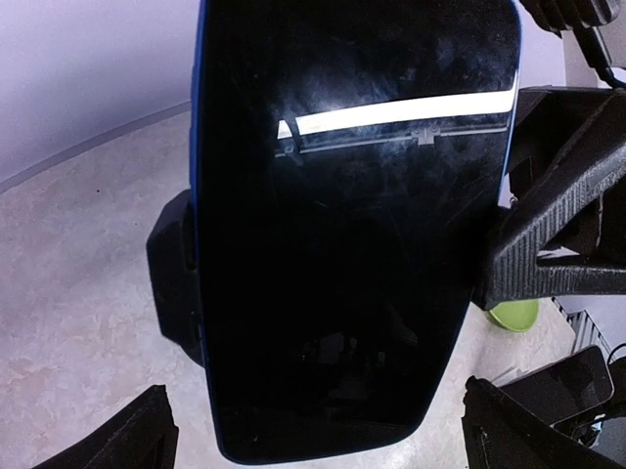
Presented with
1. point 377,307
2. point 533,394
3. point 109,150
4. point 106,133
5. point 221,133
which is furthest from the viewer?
point 106,133

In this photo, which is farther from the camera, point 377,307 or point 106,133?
point 106,133

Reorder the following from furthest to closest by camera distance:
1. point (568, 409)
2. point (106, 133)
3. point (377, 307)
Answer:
1. point (106, 133)
2. point (568, 409)
3. point (377, 307)

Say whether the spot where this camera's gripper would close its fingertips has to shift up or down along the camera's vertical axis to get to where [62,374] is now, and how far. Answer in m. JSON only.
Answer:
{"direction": "down", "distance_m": 0.076}

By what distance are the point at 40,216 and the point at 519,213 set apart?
41.9cm

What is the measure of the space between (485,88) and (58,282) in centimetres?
37.0

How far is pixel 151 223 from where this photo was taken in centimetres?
34.8

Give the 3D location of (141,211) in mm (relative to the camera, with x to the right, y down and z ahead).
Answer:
(-191, -26, 350)

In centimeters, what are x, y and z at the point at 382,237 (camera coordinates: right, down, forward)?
(1.4, 0.1, 7.1)

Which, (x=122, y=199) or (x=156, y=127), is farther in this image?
(x=156, y=127)

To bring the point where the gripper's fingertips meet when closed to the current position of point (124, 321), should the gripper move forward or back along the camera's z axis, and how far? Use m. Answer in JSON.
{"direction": "forward", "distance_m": 0.193}

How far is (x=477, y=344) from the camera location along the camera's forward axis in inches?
16.42

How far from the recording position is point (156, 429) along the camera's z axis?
81 millimetres

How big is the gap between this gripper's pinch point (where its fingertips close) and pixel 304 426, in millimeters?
8

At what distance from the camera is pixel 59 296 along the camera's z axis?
27.1 cm

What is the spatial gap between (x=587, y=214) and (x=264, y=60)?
0.11 metres

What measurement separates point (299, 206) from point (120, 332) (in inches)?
11.69

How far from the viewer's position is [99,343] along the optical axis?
0.878 feet

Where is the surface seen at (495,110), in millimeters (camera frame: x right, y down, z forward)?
(40, -27, 65)

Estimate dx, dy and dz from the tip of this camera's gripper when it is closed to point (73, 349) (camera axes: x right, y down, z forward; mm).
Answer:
(-224, 55, 160)

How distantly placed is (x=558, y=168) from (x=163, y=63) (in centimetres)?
45.8

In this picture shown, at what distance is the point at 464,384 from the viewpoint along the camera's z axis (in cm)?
37.7

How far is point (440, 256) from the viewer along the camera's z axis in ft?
0.25

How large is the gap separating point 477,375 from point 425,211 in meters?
0.42

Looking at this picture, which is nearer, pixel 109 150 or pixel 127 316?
pixel 127 316

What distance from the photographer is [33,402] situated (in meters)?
0.21

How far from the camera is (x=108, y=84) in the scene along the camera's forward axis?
0.34m
